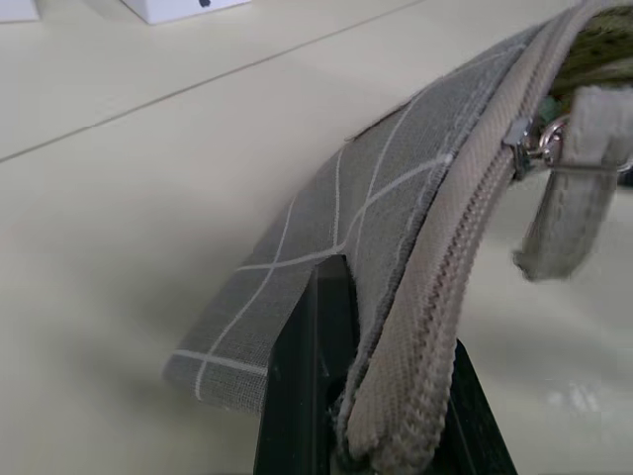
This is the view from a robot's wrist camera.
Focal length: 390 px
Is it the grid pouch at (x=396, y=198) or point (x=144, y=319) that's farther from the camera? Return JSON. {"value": "point (x=144, y=319)"}
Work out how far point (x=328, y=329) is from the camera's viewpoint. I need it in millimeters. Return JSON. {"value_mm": 66}
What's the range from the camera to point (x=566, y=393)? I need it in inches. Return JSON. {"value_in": 5.7}
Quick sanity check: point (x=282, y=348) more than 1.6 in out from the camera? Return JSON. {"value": true}
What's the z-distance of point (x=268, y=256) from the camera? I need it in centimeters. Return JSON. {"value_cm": 14.8}
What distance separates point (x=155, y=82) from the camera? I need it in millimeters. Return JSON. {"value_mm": 243}
